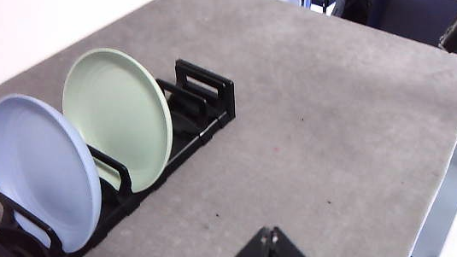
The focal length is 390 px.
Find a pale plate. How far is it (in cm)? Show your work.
Position in the image: (114, 102)
Endpoints: (75, 62), (166, 159)
Size in pixels = sqrt((166 - 75)^2 + (159 - 62)^2) = 133 px
True size: about 18.4 cm
Distance from the camera = focal length * true size / size in pixels = 390 * 18.4 / 133 = 54.0 cm
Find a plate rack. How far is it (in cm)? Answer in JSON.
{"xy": [201, 97], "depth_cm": 61.3}
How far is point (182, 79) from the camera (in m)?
0.695
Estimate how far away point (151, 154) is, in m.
0.543
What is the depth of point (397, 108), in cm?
72.7
